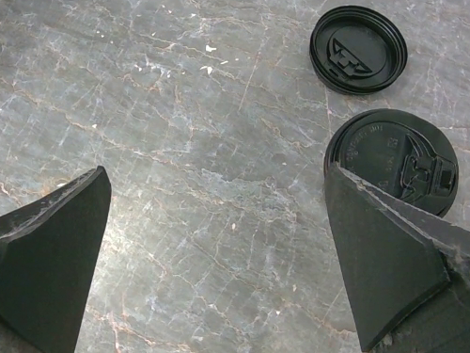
1. Tell me the width of the black lid seen at x=356, y=51 in the real world. [inches]
I'd estimate 3.6in.
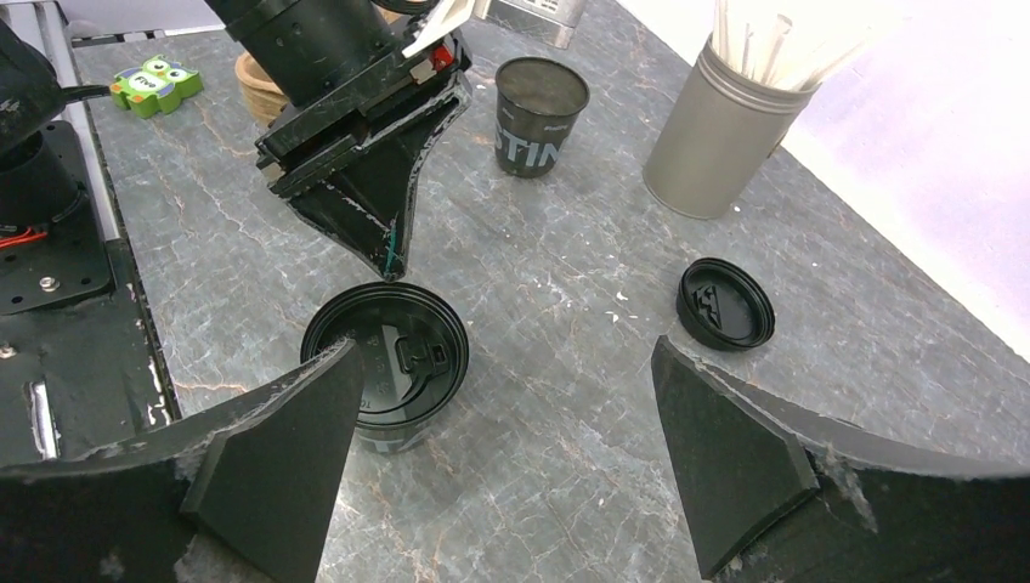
2. Tell me the width of the black cup seen at x=542, y=90 in the real world. [inches]
I'd estimate 2.9in.
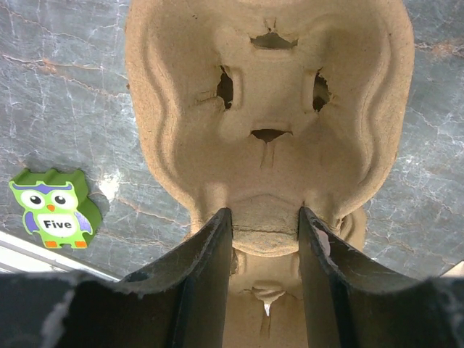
3. Tell me the width of the owl toy in the real world. [inches]
I'd estimate 2.1in.
